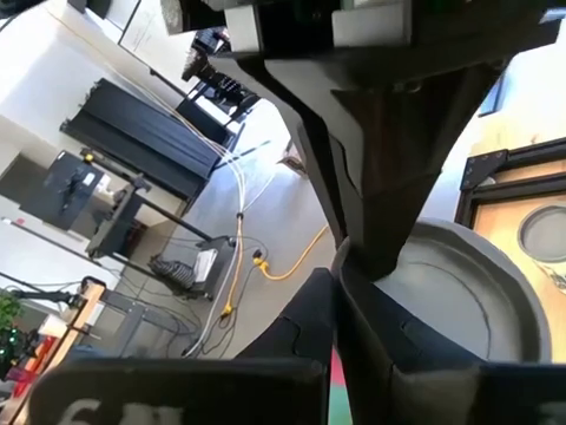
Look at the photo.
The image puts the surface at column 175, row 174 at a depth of 4.6m.
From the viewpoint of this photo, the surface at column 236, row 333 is 2.5m away.
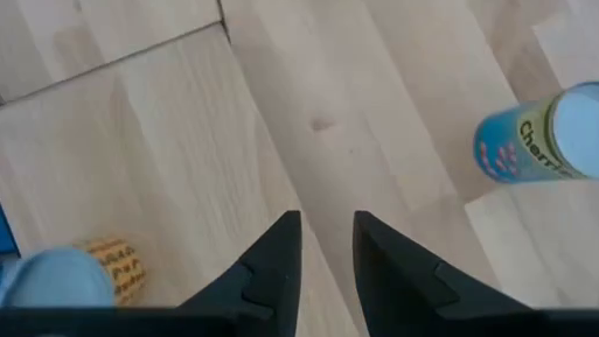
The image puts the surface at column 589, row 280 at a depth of 0.3m.
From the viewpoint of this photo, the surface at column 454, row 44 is 0.4m away.
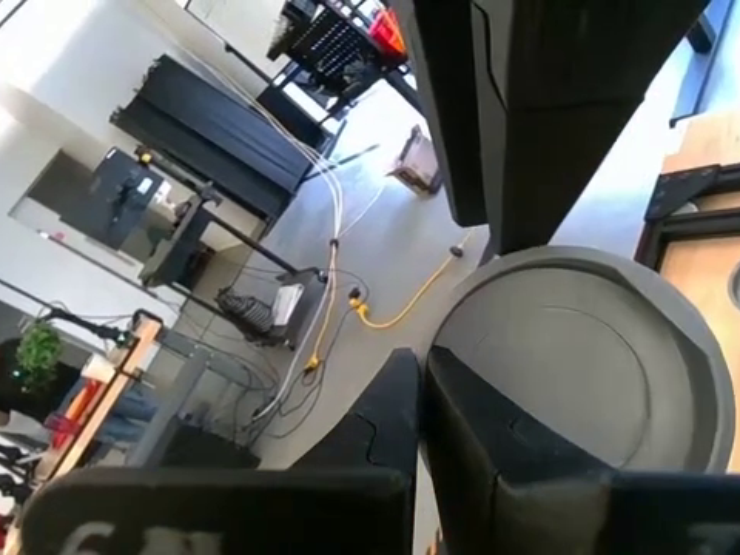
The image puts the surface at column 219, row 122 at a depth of 4.4m.
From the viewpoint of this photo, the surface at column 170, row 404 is 2.6m away.
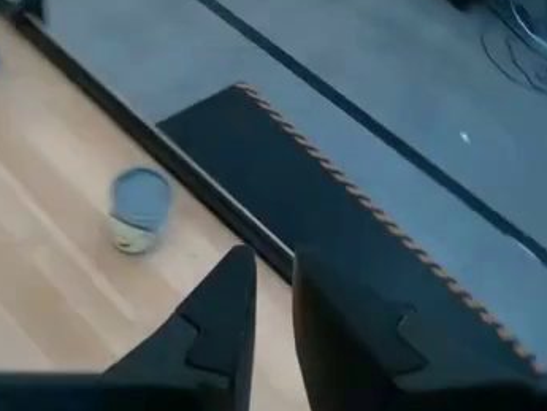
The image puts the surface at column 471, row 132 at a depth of 2.2m.
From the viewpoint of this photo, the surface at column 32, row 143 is 0.6m away.
